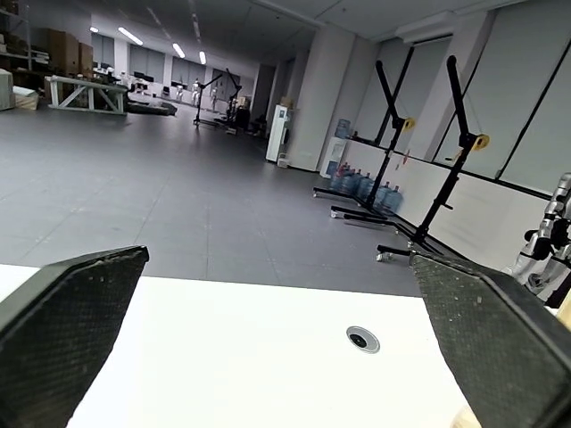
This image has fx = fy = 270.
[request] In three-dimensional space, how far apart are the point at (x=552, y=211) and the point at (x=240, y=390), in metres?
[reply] 2.179 metres.
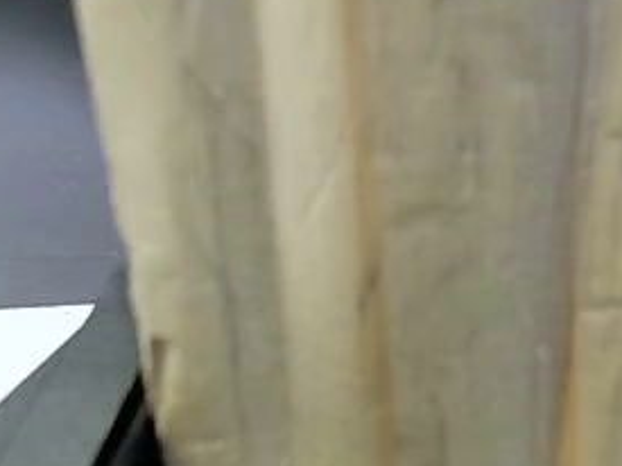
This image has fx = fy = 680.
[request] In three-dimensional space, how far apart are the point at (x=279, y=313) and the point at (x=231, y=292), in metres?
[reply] 0.004 metres.
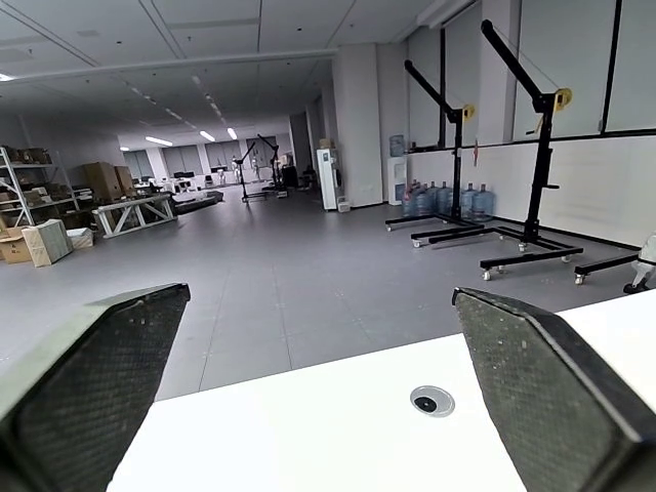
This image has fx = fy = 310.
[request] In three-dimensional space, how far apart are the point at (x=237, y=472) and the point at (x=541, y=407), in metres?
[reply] 0.407 metres.
